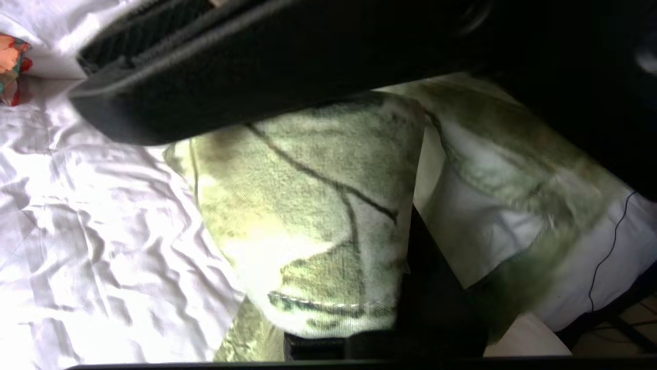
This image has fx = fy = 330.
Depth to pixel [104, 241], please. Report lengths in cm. 46.9 cm
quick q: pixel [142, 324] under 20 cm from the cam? no
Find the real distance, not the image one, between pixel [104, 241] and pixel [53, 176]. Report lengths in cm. 16.3 cm
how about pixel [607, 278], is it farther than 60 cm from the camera yes
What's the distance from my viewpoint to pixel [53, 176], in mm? 523 mm
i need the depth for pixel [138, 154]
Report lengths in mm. 602 mm
